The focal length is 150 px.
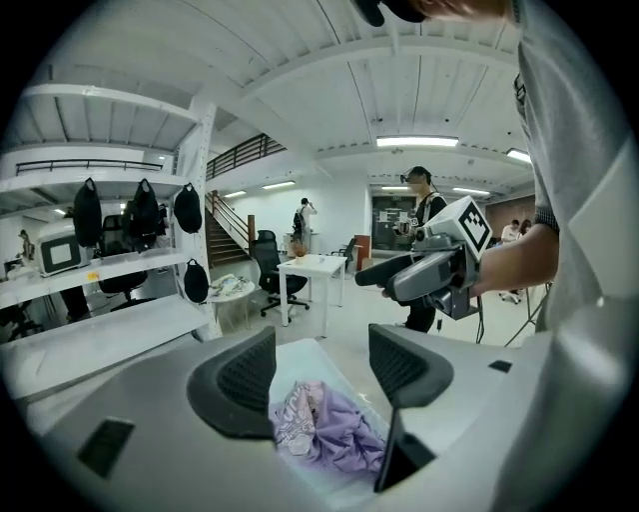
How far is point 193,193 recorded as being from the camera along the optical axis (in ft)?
2.004

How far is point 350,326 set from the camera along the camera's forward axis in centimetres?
170.9

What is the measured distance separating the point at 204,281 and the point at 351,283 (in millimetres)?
2817

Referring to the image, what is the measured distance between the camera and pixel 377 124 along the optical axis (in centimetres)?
183.7

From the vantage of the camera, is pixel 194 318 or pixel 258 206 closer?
pixel 194 318

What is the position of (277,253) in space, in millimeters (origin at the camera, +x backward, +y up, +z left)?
(-2189, 22, 642)

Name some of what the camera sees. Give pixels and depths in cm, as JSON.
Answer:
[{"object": "white desk", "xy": [311, 269], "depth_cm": 145.6}, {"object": "office chair", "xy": [271, 265], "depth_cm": 197.6}]

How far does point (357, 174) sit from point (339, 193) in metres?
0.738

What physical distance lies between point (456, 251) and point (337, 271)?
374.1cm

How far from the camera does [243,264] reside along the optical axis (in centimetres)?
373.9

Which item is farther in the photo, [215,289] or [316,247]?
[316,247]

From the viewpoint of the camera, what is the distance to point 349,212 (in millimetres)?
4045

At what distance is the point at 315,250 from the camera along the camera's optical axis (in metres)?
4.284

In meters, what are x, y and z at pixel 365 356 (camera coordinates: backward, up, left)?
(-1.221, -0.954, -0.430)

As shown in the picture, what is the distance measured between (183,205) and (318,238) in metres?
3.816

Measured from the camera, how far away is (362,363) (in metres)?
1.139

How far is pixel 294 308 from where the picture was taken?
82.91 inches

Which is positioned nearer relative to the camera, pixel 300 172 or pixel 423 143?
pixel 423 143
